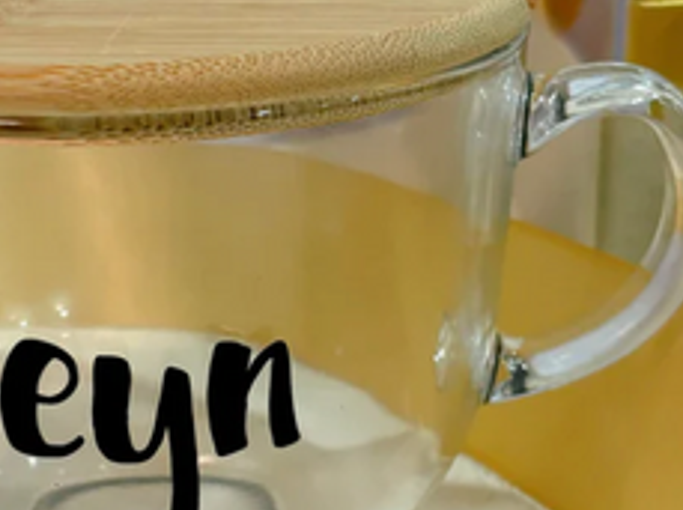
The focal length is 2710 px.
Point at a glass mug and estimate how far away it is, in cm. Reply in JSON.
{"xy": [183, 317], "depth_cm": 36.9}
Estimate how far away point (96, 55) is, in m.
0.323
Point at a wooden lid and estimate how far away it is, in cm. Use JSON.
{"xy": [129, 13], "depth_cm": 34.3}
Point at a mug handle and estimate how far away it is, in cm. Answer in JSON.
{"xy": [663, 249], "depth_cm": 38.2}
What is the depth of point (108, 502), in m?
0.376
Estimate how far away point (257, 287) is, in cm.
35.8
